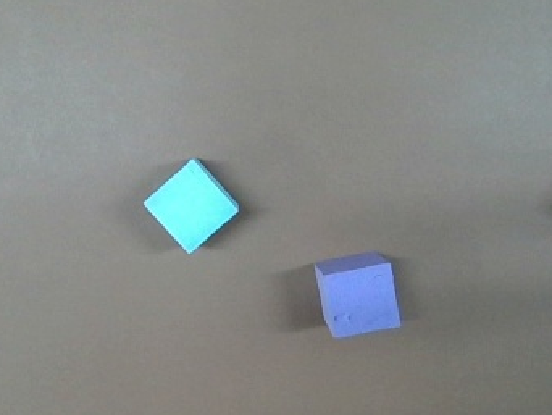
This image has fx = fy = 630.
Query: Need depth of the light blue block at (191, 205) from the camera.
Result: approx. 54.6 cm
Query: Tell me the distance between the camera and the spot at pixel (196, 105).
Result: approx. 60.0 cm
Query: depth from camera for the spot at pixel (431, 233)
Result: approx. 62.7 cm
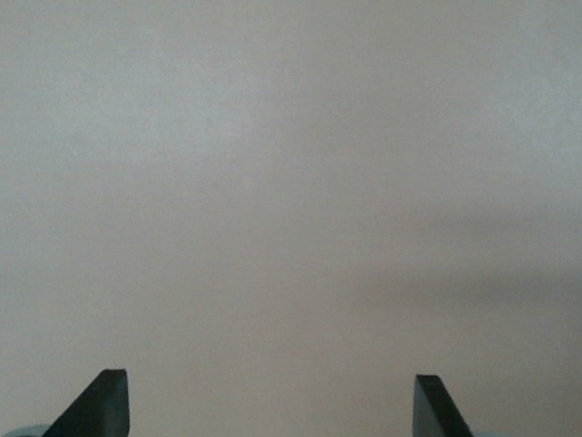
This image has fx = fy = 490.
Query: Need depth of the spot at pixel (5, 264) from the camera.
Result: approx. 65.7 cm
Query: Tell me the distance between the camera and the spot at pixel (188, 314).
Result: approx. 65.3 cm
Query: depth from camera for the spot at pixel (492, 112)
Result: approx. 59.6 cm
